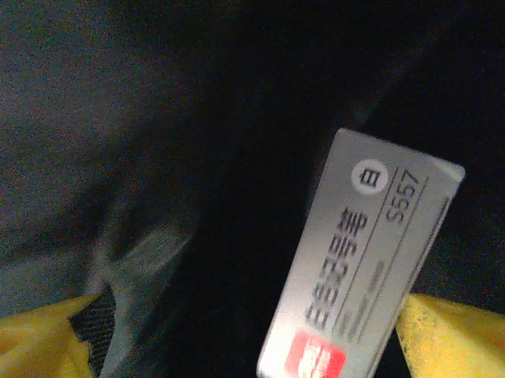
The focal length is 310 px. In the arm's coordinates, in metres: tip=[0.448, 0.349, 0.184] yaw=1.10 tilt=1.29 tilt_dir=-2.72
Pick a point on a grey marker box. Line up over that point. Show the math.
Grey marker box: pixel (384, 194)
Spot straight below the gripper: (278, 307)
Gap right in the image: about 0.027 m
Gap up in the image: about 0.033 m
Image right, in the arm's axes = (cos(yaw), sin(yaw)) = (cos(1.10), sin(1.10)) = (0.454, 0.891)
Image up, in the arm's axes = (-sin(yaw), cos(yaw)) = (-0.891, 0.454)
Move = gap right * image right + gap up * image up = 0.027 * (0.454, 0.891) + 0.033 * (-0.891, 0.454) = (-0.017, 0.039) m
Target = tip + move = (0.448, 0.349) + (-0.017, 0.039) = (0.431, 0.388) m
Length of the move = sqrt((-0.017)^2 + 0.039^2) = 0.043 m
Lined up already (within 0.02 m)? 0.043 >= 0.02, so no
